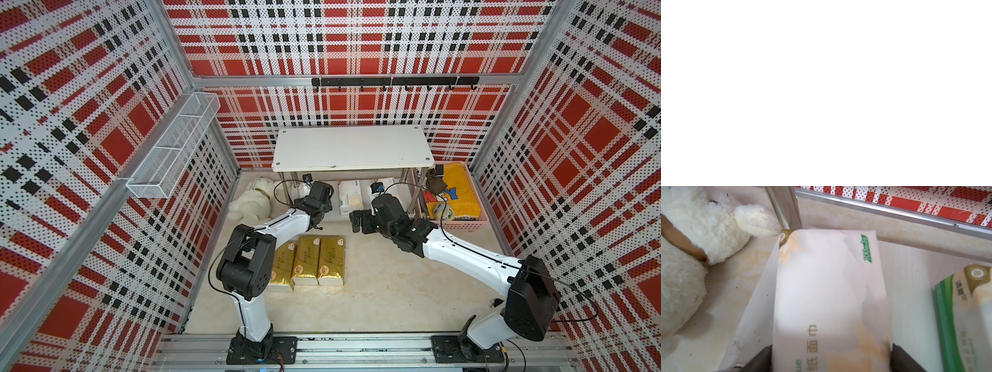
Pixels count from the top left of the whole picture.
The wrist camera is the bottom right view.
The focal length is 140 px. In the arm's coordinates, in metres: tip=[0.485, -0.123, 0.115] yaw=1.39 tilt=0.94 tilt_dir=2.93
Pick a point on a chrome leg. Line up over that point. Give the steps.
Chrome leg: at (779, 191)
Spot straight below the gripper: (830, 353)
Error right in the picture ≈ -0.046 m
Error up in the picture ≈ 0.121 m
Picture right, in the arm's axes = (cos(yaw), sin(yaw)) = (cos(1.39), sin(1.39)) = (0.180, 0.984)
Picture up, in the arm's axes = (-sin(yaw), cos(yaw)) = (-0.984, 0.180)
Move = error right · picture right + error up · picture up = -0.046 · (0.180, 0.984) + 0.121 · (-0.984, 0.180) = (-0.127, -0.023) m
New position = tip + move = (0.485, -0.123) + (-0.127, -0.023) = (0.358, -0.146) m
Distance to move = √((-0.127)² + (-0.023)²) = 0.129 m
Already lined up (within 0.02 m)? 0.129 ≥ 0.02, so no
